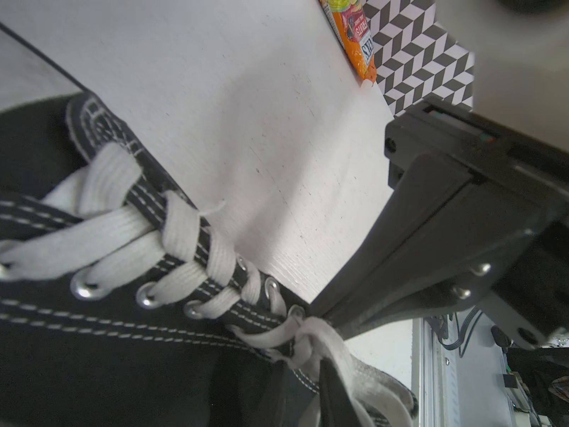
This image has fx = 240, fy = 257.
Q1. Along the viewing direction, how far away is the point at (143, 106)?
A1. 5.0 in

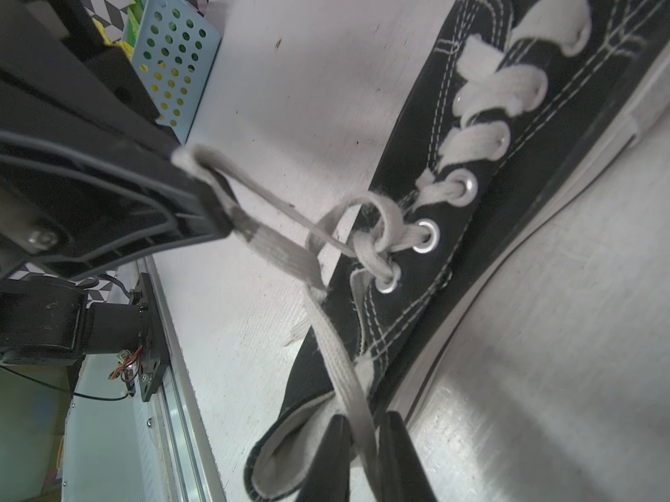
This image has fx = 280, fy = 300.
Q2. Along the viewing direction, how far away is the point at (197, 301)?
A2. 11.7 in

